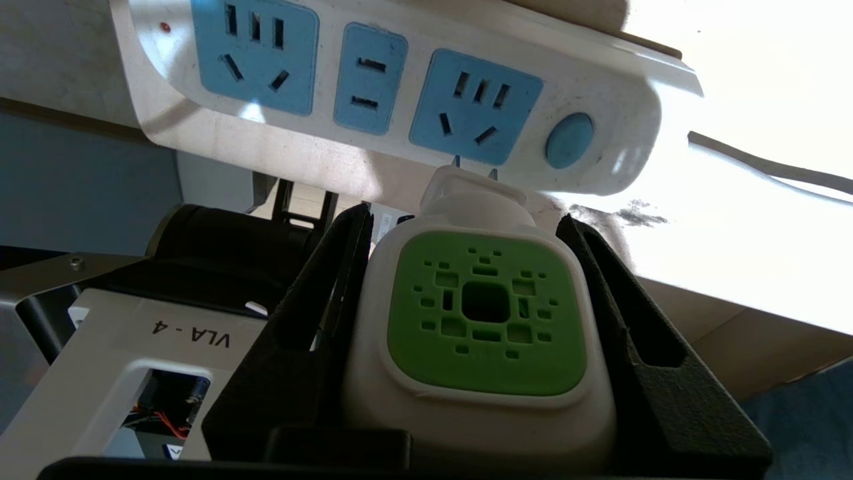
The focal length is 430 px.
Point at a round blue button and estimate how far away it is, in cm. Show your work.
Pixel: (568, 140)
Edges: (555, 126), (583, 154)
Apparent size = sqrt((583 - 555)^2 + (154 - 126)^2) = 40 px
Real size: about 1.5 cm
Distance from the camera = focal length * real size / apparent size = 430 * 1.5 / 40 = 16.1 cm
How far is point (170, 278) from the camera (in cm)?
38.6
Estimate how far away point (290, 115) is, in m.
0.15
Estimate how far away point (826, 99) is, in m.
0.16
